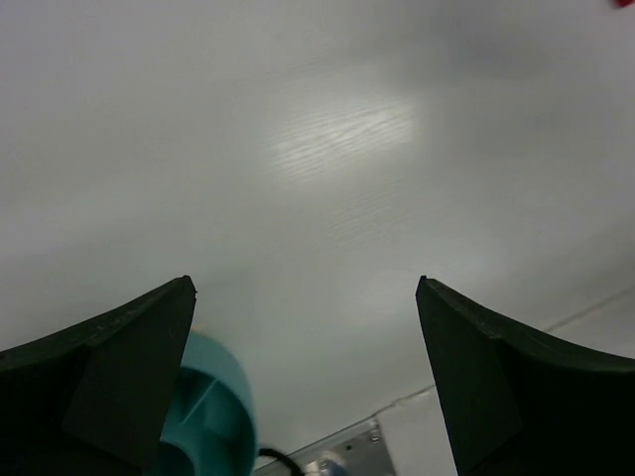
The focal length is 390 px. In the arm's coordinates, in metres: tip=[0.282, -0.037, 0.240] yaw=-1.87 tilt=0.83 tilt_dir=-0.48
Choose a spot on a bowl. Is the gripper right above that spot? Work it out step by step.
Bowl: at (223, 412)
Going straight down, the gripper lands at: (267, 243)
Error right in the picture ≈ -0.045 m
Error up in the picture ≈ -0.157 m
Picture right, in the arm's axes = (cos(yaw), sin(yaw)) = (cos(-1.87), sin(-1.87)) = (-0.295, -0.956)
Picture up, in the arm's axes = (-sin(yaw), cos(yaw)) = (0.956, -0.295)
Move = error right × picture right + error up × picture up = -0.045 × (-0.295, -0.956) + (-0.157) × (0.956, -0.295) = (-0.137, 0.089) m
Goal = tip + move = (0.282, -0.037) + (-0.137, 0.089) = (0.145, 0.052) m
Distance to move = √((-0.137)² + 0.089²) = 0.163 m
Lined up (within 0.02 m)? 0.163 ≥ 0.02, so no
